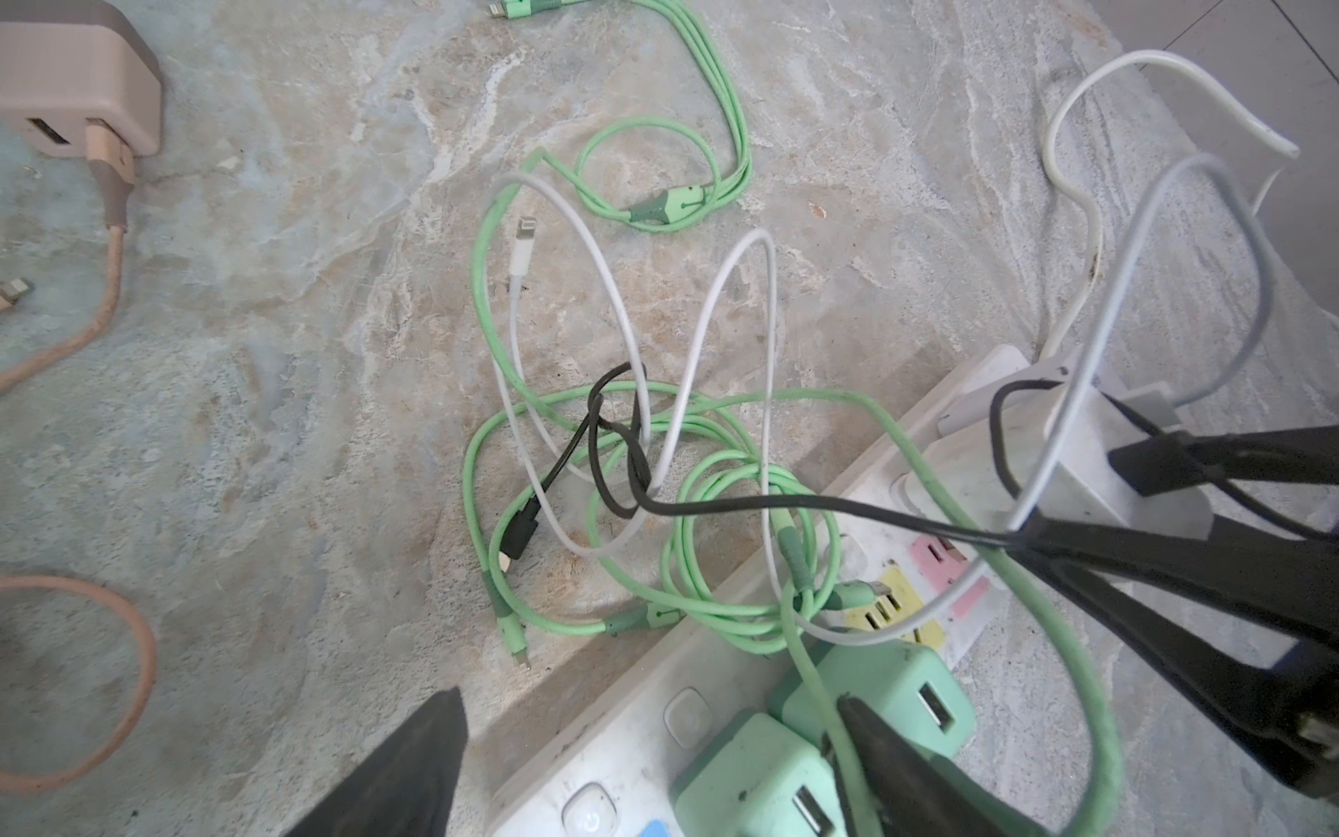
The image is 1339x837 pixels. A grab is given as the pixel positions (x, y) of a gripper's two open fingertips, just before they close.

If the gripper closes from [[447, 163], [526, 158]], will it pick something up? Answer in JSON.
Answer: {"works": false, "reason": "misses"}

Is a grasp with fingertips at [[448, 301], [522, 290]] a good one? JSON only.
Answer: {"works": true}

